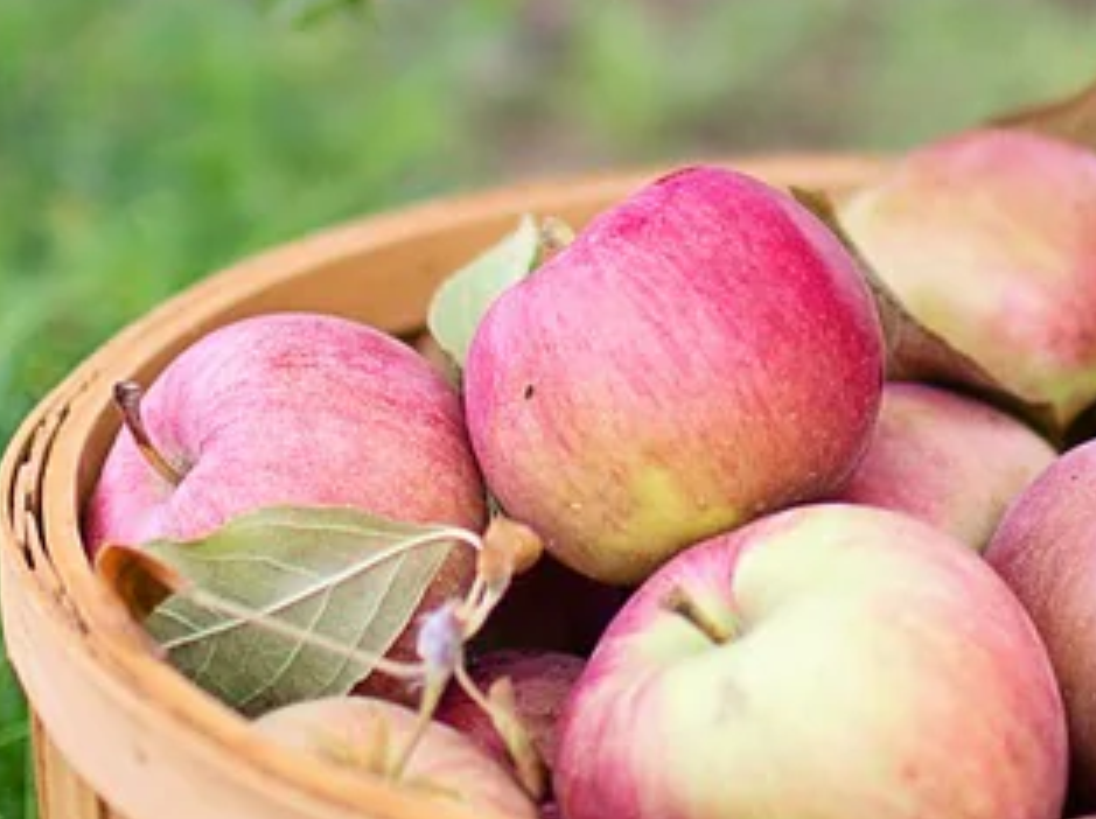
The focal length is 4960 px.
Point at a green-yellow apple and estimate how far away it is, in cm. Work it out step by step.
Pixel: (817, 701)
Endpoints: (572, 701), (1055, 701)
Size in pixels = 1055 − 572 = 483 px
Physical size ≈ 7.3 cm
Distance = focal length × physical size / size in pixels = 4960 × 7.3 / 483 = 75.0 cm
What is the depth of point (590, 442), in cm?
81.1
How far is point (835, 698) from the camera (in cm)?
74.4
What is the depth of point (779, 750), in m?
0.740
